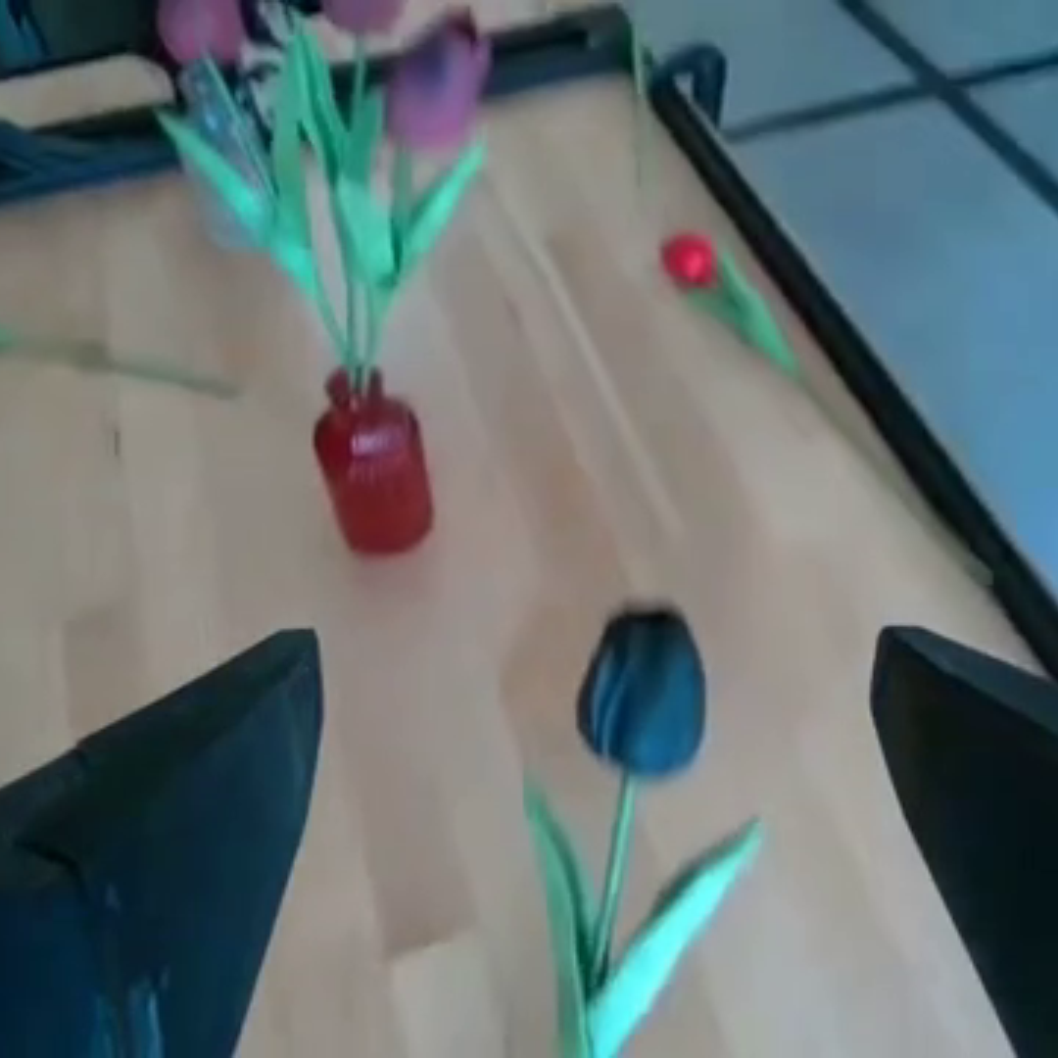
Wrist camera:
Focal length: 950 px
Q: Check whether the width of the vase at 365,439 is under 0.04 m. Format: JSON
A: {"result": false}
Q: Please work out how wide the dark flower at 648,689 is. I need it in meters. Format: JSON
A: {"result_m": 0.03}
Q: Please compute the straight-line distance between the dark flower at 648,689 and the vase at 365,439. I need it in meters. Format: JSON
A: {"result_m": 0.29}
